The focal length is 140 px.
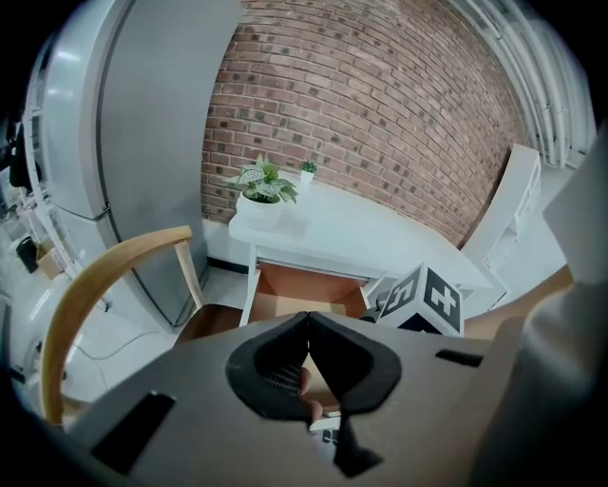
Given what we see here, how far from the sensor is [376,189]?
0.763 metres

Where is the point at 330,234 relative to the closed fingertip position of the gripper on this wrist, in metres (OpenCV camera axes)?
(0.034, -0.068, 0.142)

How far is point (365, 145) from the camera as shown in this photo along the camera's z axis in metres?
0.625

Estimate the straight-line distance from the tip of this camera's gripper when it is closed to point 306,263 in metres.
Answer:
0.189

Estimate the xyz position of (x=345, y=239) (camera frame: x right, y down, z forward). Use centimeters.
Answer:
(7.0, -0.6, 25.6)

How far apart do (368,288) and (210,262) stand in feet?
3.519

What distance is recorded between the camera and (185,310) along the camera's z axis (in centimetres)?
65.1

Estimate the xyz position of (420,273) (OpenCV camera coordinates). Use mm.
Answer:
(113, 30, 119)

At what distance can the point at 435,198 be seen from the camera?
79.5 centimetres

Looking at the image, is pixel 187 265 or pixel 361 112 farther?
pixel 361 112

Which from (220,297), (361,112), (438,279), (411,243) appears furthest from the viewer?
(220,297)

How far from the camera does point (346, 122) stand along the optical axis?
22.13 inches

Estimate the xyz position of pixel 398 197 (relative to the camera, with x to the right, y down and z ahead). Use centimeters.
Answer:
(57.7, -28.5, 79.2)

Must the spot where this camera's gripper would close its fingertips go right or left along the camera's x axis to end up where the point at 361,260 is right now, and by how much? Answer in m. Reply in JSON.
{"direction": "right", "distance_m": 0.079}

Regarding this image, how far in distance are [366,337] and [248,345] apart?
57 millimetres

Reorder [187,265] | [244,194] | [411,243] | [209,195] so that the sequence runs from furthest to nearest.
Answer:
[209,195], [411,243], [187,265], [244,194]

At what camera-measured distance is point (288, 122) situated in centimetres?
55.5

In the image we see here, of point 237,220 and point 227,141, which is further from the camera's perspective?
point 227,141

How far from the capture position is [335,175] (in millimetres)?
714

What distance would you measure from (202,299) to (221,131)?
751 millimetres

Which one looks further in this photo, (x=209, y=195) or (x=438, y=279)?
(x=209, y=195)

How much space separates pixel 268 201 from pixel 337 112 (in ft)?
2.249

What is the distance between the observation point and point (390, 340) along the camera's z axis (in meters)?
0.056

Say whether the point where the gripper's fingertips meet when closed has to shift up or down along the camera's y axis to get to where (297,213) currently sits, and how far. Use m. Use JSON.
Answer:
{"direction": "up", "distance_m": 0.112}

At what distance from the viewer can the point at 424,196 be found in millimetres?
788

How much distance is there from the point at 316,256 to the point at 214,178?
0.797 m

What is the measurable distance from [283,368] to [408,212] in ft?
3.583
